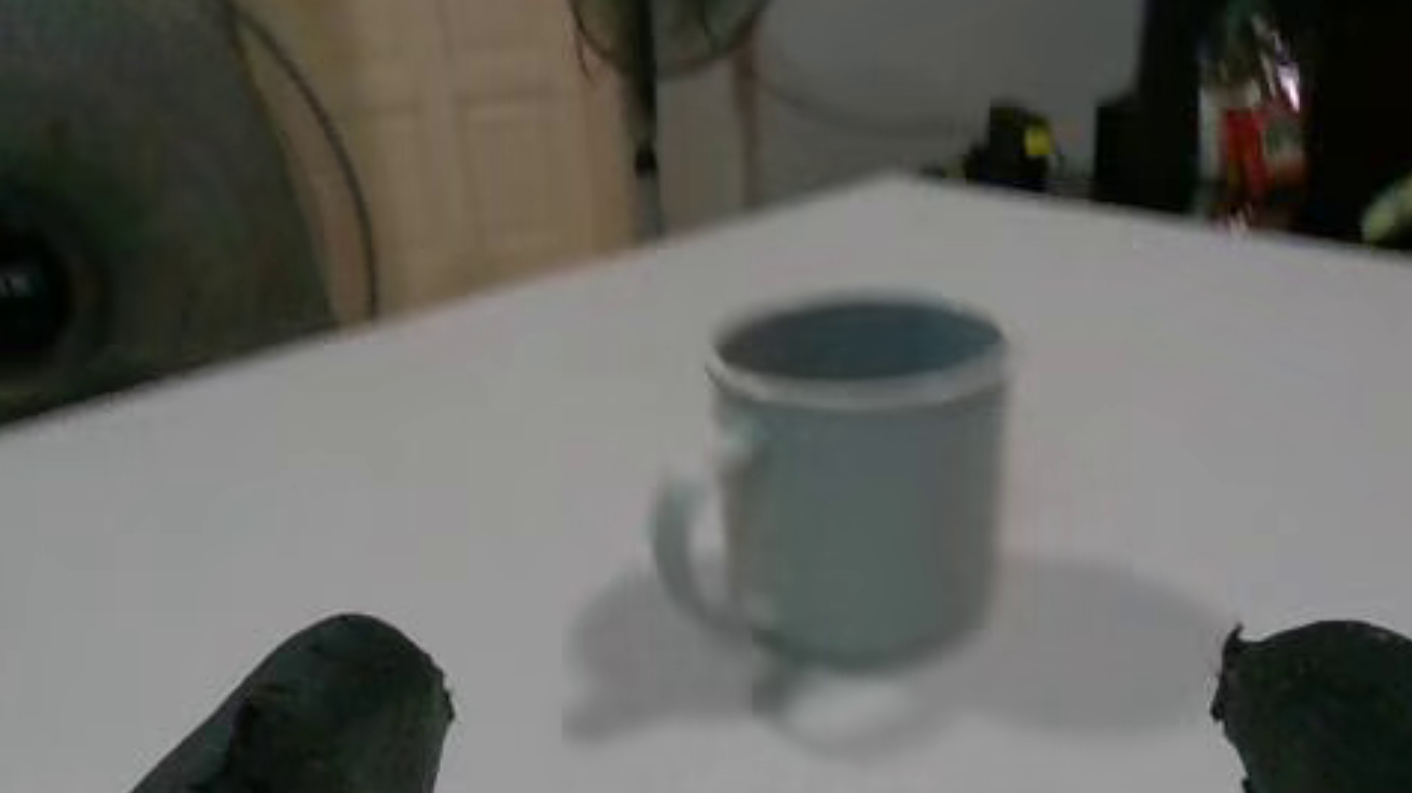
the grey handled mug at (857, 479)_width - 8.0cm
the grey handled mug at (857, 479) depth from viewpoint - 30.3cm
